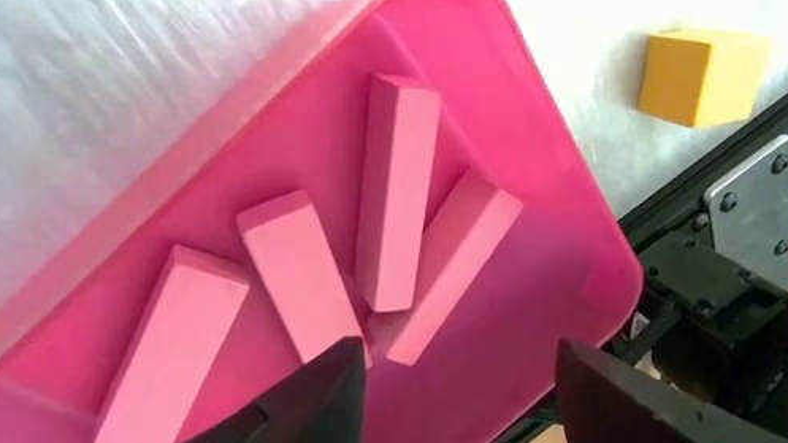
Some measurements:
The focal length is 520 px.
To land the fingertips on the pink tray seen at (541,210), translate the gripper 3.2 cm right, 1.2 cm up and 8.3 cm forward.
